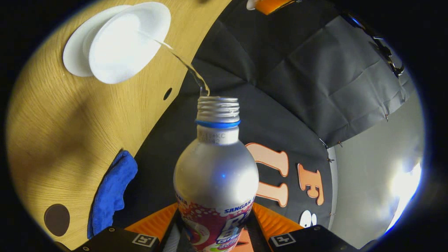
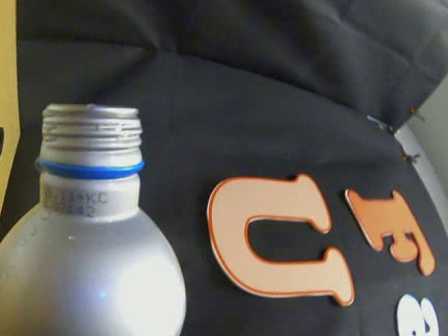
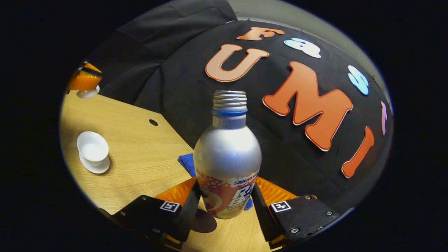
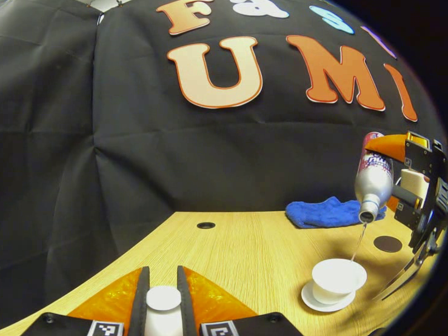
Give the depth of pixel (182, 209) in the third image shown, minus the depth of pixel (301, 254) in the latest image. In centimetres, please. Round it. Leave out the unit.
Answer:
-29
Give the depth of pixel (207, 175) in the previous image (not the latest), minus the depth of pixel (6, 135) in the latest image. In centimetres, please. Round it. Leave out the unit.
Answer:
-15
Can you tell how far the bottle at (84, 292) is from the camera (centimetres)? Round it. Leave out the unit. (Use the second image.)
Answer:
6
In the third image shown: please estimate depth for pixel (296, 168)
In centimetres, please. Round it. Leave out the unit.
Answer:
36
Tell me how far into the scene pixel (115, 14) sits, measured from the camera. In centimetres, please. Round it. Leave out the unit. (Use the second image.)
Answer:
66
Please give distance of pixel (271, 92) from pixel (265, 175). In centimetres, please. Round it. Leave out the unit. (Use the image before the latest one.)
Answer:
39
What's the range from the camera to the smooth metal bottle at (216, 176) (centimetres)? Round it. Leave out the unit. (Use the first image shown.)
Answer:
7
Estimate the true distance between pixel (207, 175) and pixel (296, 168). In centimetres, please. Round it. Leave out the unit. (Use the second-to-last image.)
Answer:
43
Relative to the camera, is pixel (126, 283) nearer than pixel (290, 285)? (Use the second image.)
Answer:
yes
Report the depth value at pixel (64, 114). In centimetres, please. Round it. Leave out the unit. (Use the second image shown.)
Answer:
7
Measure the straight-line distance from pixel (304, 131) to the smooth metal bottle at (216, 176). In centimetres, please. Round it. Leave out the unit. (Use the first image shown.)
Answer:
100
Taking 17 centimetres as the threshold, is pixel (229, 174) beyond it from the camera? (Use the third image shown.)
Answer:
no
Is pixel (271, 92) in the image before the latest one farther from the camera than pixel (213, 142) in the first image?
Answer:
yes
